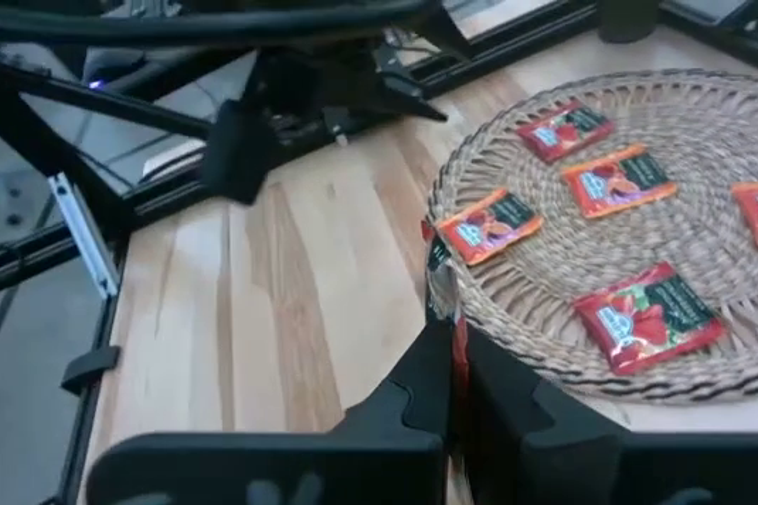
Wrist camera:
(1) Because of the red strawberry sachet at x=648, y=318, which side of the frame is the safe lane, left or right?
Solution: Left.
(2) Starting at the middle of the photo, does the path to the red strawberry sachet at x=648, y=318 head away from or towards the right border?
Solution: Towards.
